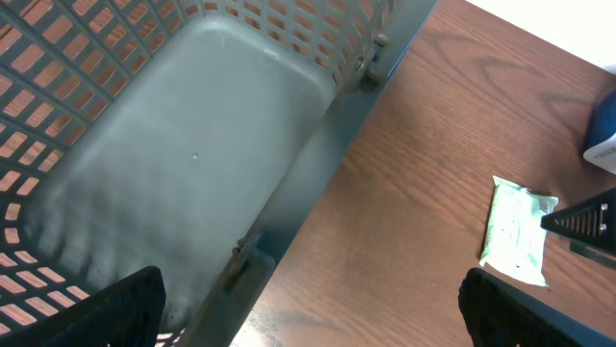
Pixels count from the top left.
Question: Work out how far the basket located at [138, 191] is from the camera's viewpoint.
Answer: The basket is at a depth of 15.3 inches.

Question: Sideways, where's the basket compared to the fingertips?
Answer: Measured left/right from the fingertips, the basket sits 8.4 inches left.

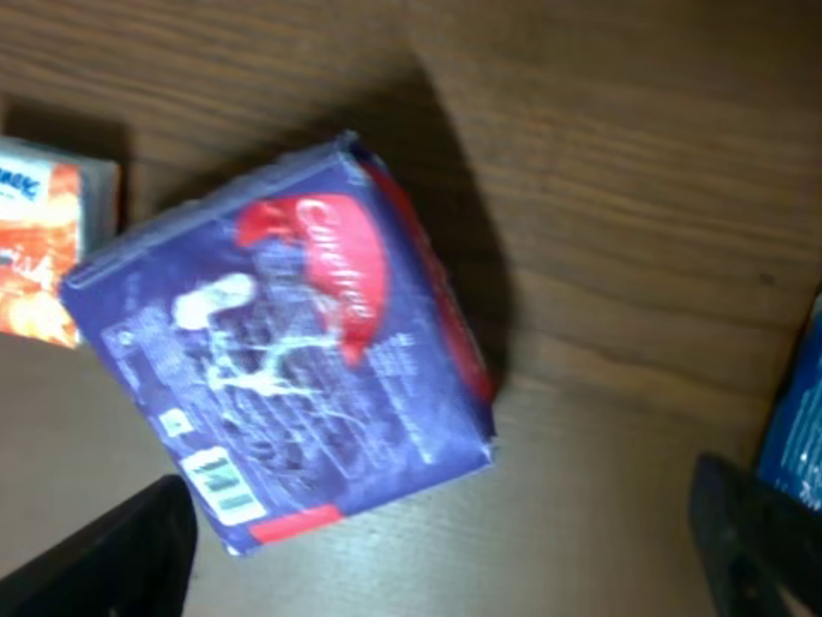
Question: Work out how far the purple pack is from the camera's viewpoint.
Answer: The purple pack is at a depth of 7.1 inches.

Question: Sideways, where's the purple pack compared to the fingertips?
Answer: Measured left/right from the fingertips, the purple pack sits 2.1 inches left.

